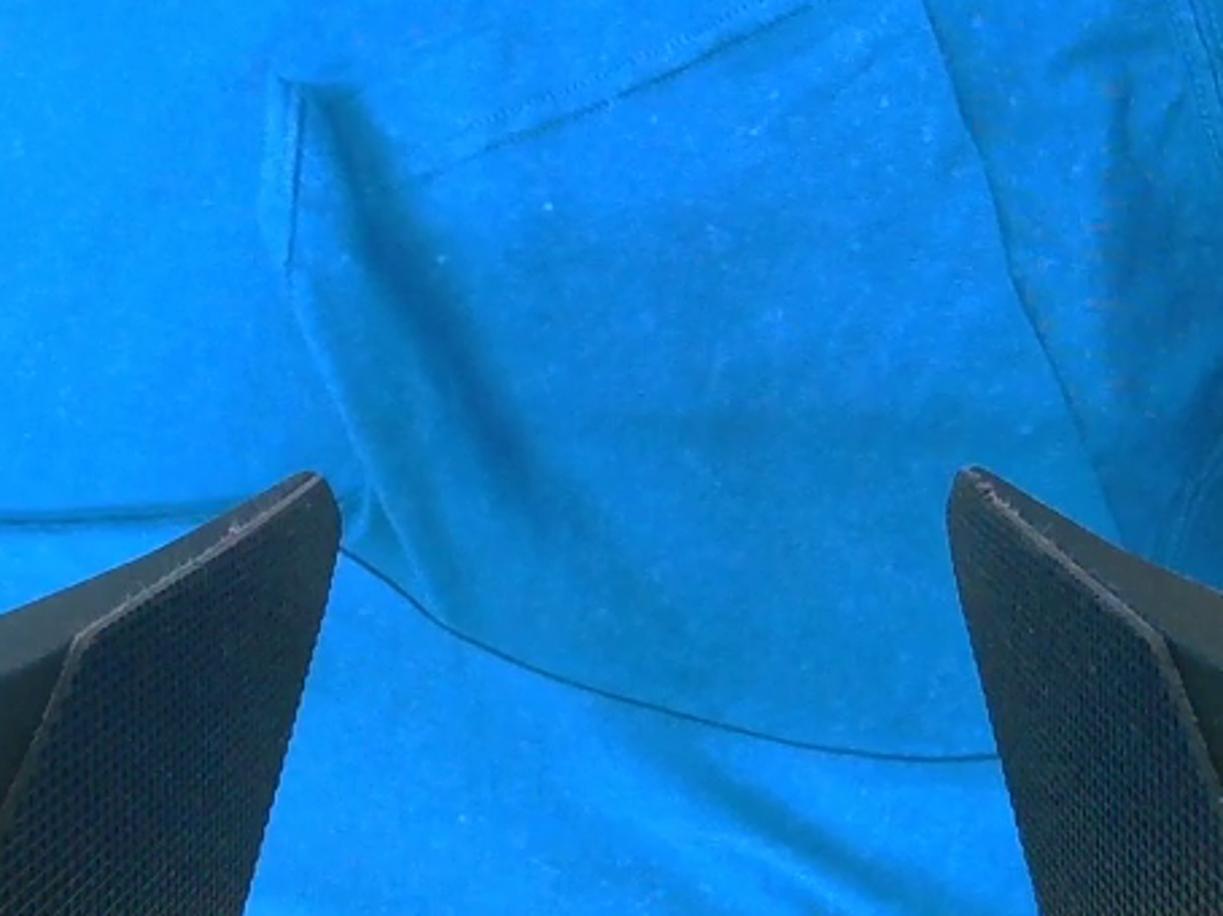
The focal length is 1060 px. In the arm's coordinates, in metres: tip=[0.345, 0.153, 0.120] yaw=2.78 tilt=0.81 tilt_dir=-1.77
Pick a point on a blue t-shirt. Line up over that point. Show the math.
Blue t-shirt: pixel (645, 138)
Spot straight below the gripper: (723, 412)
Error right in the picture ≈ -0.018 m
Error up in the picture ≈ 0.064 m
Picture right, in the arm's axes = (cos(yaw), sin(yaw)) = (cos(2.78), sin(2.78)) = (-0.935, 0.354)
Picture up, in the arm's axes = (-sin(yaw), cos(yaw)) = (-0.354, -0.935)
Move = error right × picture right + error up × picture up = -0.018 × (-0.935, 0.354) + 0.064 × (-0.354, -0.935) = (-0.006, -0.066) m
New position = tip + move = (0.345, 0.153) + (-0.006, -0.066) = (0.339, 0.087) m
Distance to move = √((-0.006)² + (-0.066)²) = 0.066 m
Lined up to begin with (within 0.02 m)? 0.066 ≥ 0.02, so no
